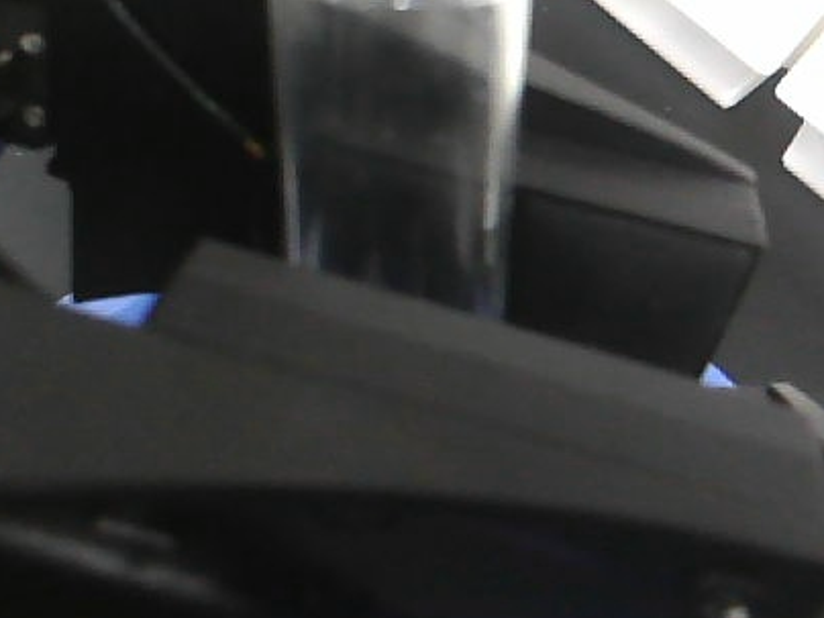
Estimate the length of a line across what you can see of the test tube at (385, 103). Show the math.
Physical span ≈ 2.4 cm
Endpoints: (275, 94), (519, 115)
Span in the image = √((519 - 275)² + (115 - 94)²) = 245 px
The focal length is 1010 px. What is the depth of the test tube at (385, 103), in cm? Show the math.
Depth = focal length · physical span / span in the image = 1010 · 2.4 / 245 = 9.9 cm
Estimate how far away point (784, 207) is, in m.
0.415
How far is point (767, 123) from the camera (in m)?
0.436
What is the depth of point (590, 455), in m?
0.067
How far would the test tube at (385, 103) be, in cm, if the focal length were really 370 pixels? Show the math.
Depth = focal length · physical span / span in the image = 370 · 2.4 / 245 = 3.6 cm
